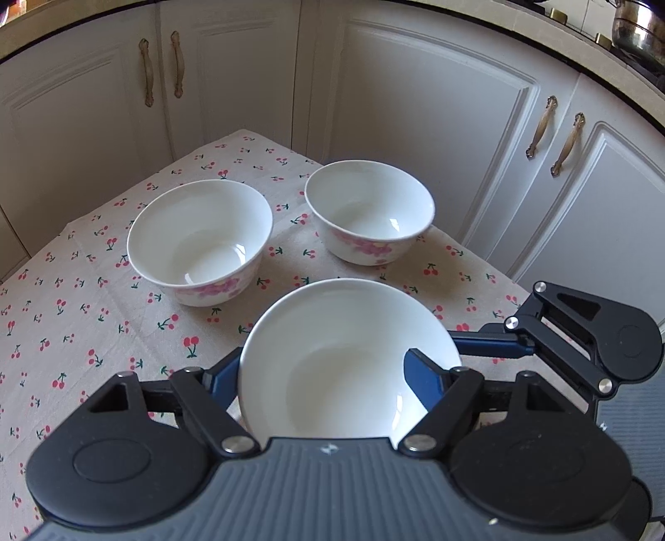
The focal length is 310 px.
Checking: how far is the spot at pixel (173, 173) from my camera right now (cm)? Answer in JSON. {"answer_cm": 32.4}
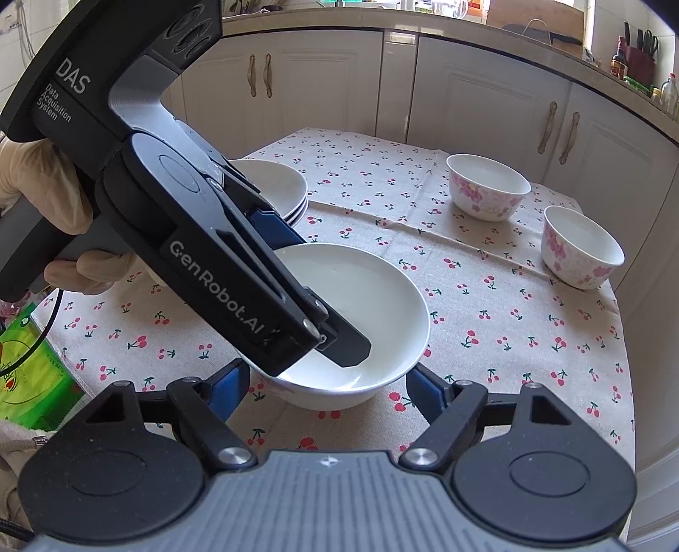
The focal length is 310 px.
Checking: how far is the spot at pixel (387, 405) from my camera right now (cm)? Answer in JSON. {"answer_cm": 18.2}
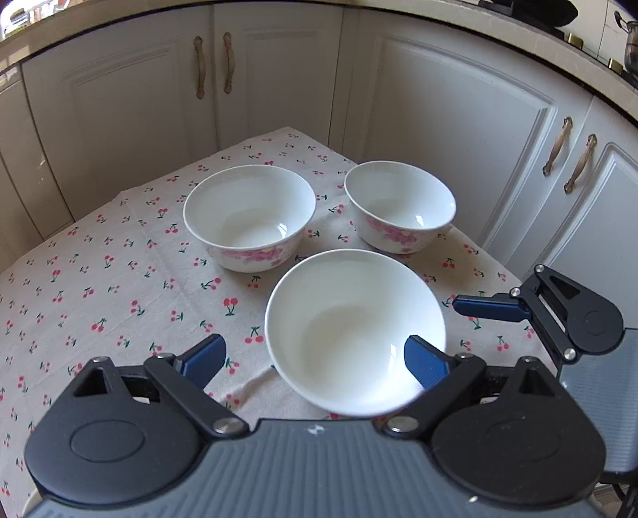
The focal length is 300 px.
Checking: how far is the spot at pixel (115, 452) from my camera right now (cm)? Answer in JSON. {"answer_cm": 3.9}
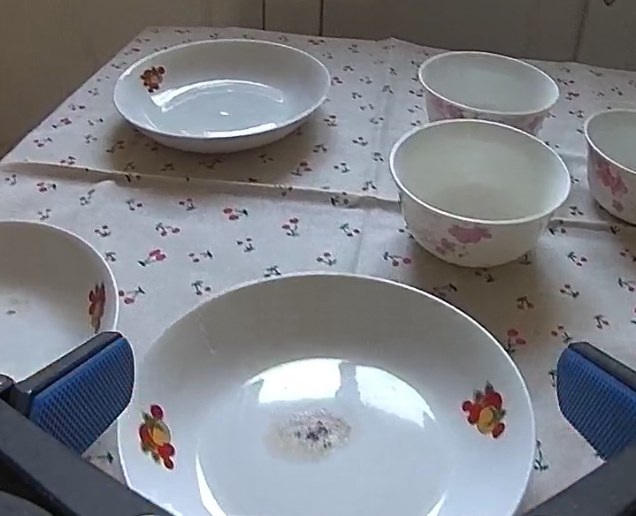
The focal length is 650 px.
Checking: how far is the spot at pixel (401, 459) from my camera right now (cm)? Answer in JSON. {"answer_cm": 28.7}
